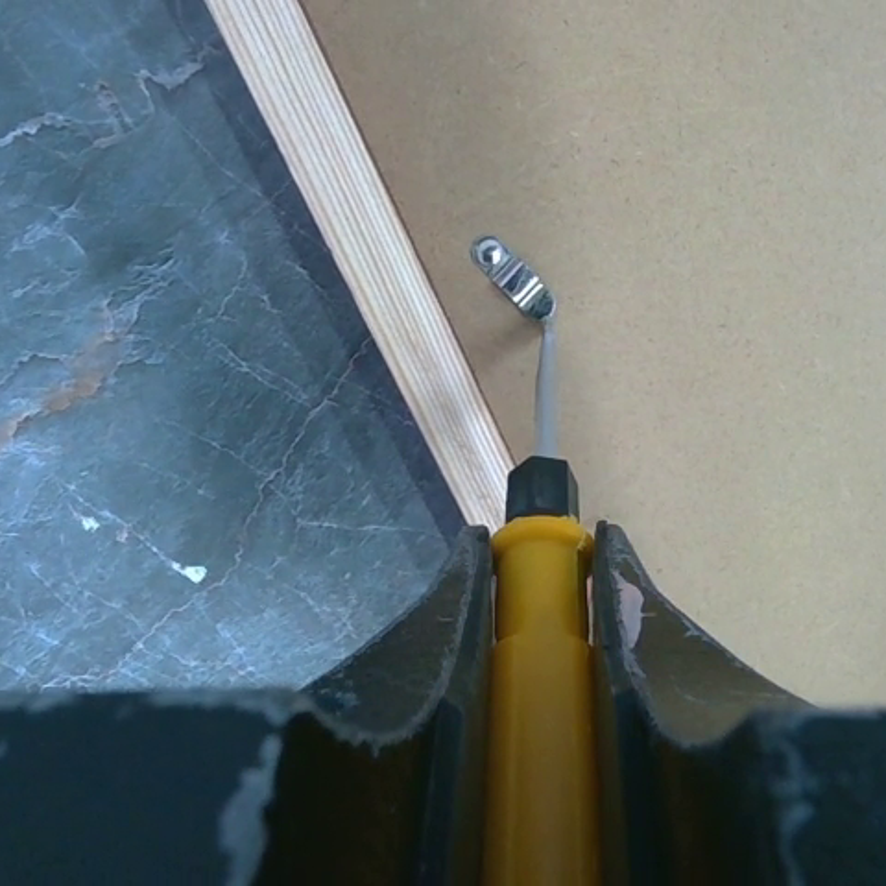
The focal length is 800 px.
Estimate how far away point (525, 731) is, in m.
0.098
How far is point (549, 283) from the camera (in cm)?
18.2
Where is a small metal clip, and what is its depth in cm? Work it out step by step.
Pixel: (517, 281)
Edge pixels: (477, 240), (551, 315)
Span in the image = sqrt((551 - 477)**2 + (315 - 240)**2) = 105 px
True span ~ 2.3 cm
Distance from the camera = focal length * true span / span in the image = 800 * 2.3 / 105 = 17.5 cm
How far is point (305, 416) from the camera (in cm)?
18.4
